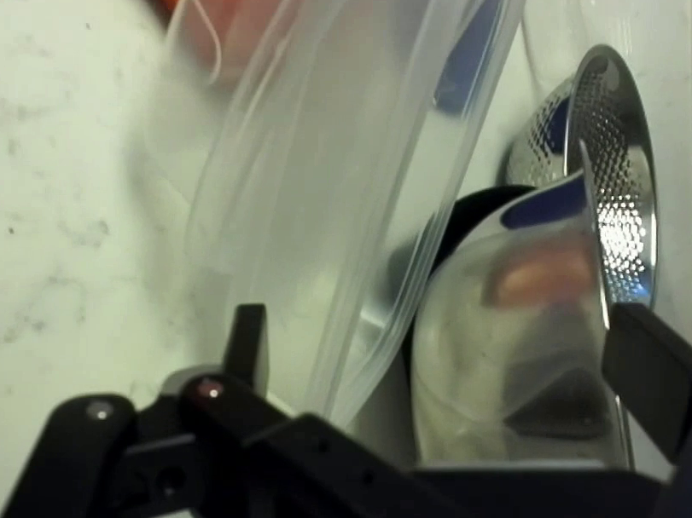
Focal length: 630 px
[request] In this picture, how far from the camera is the spot at (104, 243)? Roughly is fine.
[reply] ~25 cm.
[request] In this picture, how far from the camera is the spot at (46, 216)? Roughly is fine.
[reply] ~24 cm.
[request] In this picture, how far from the camera is the spot at (57, 290)? Roughly is fine.
[reply] ~24 cm.
[request] In this picture, how far from the camera is the spot at (18, 319)? Roughly is fine.
[reply] ~22 cm.
[request] In this picture, how far from the camera is the spot at (43, 307)? Roughly is fine.
[reply] ~23 cm.
[request] In this picture, how far from the camera is the spot at (393, 285)? Roughly is fine.
[reply] ~34 cm.
